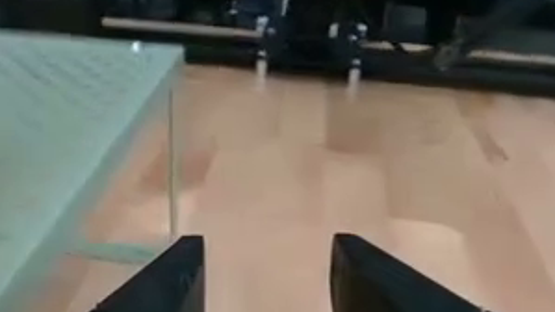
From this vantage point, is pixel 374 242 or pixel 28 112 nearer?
pixel 28 112

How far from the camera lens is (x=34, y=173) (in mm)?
175

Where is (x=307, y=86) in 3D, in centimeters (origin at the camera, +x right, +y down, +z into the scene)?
(3.2, -7.9, 69.7)

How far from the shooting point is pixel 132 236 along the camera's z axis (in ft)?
1.29

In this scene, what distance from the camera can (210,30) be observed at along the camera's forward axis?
805mm

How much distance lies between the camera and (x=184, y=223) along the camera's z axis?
0.41 metres

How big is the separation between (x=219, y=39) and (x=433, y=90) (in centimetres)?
26.8

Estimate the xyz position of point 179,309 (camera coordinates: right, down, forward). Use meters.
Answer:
(-0.013, 0.020, 0.077)

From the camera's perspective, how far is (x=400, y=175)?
20.31 inches

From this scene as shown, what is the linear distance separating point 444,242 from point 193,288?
14.58 inches

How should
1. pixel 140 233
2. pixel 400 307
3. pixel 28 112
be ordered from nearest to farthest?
pixel 400 307
pixel 28 112
pixel 140 233

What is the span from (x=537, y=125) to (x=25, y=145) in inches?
22.66

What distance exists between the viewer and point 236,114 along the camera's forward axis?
601mm

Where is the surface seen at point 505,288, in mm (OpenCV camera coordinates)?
(141, 83, 390)

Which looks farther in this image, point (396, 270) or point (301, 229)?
point (301, 229)

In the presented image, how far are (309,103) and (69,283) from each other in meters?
0.36

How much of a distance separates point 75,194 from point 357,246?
9.6cm

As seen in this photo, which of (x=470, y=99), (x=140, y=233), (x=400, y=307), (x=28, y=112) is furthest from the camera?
(x=470, y=99)

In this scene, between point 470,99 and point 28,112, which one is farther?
point 470,99

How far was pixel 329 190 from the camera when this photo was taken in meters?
0.48

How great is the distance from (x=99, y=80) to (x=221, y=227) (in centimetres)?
18.7

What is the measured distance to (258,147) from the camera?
53.8 cm

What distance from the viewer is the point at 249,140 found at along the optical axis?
21.59 inches
